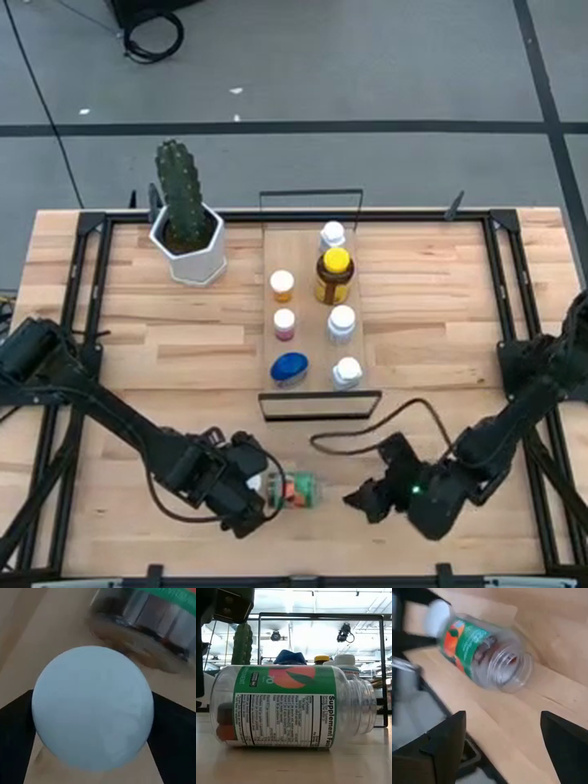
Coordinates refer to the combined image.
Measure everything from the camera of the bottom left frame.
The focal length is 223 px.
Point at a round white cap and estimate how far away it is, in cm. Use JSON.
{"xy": [92, 708], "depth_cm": 8.5}
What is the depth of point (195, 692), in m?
0.158
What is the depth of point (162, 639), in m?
0.096
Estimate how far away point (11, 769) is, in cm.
7.0
